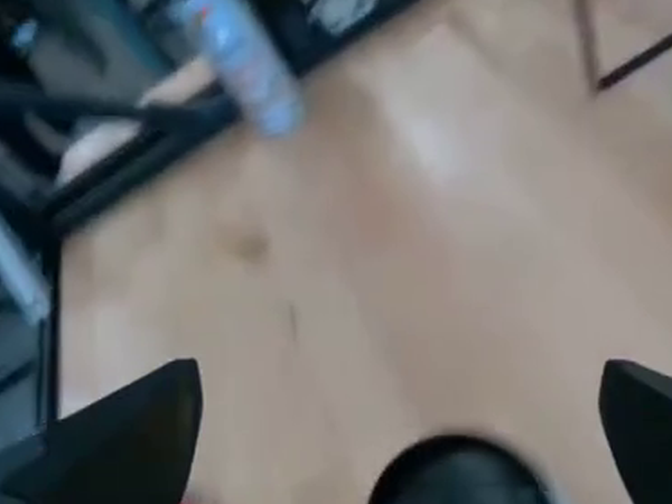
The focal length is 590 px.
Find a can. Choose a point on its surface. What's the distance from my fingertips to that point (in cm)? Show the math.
Where the fingertips would meet: pixel (407, 398), depth ≈ 10.9 cm
Can: pixel (212, 13), depth ≈ 47.9 cm
Ahead = object depth − fingertip depth = 47.9 − 10.9 = 37.0 cm
Right of the fingertips ≈ -12.3 cm
Down from the fingertips ≈ -25.0 cm
Straight-line distance = √(ahead² + right² + down²) = √(37.0² + (-12.3)² + (-25.0)²) = 46.3 cm
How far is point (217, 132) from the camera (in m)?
0.64
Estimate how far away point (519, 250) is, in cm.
38.7
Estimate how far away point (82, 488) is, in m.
0.07
